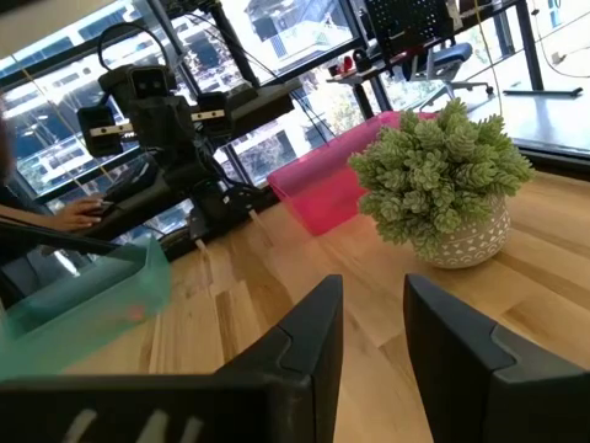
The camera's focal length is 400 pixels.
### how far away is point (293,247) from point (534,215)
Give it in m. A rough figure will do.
The real-world distance between point (534,215) and point (293,247) is approximately 0.31 meters.

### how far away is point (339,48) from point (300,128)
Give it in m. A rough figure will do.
The real-world distance between point (300,128) and point (339,48) is approximately 0.78 meters.

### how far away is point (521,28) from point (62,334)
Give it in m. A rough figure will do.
The real-world distance between point (62,334) and point (521,28) is approximately 3.51 meters.

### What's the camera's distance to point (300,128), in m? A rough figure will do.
Looking through the camera, point (300,128) is about 3.77 meters away.

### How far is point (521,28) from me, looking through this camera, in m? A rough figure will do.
The z-distance from the camera to point (521,28) is 2.88 meters.

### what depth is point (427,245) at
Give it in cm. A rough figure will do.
Seen from the camera, point (427,245) lies at a depth of 31 centimeters.

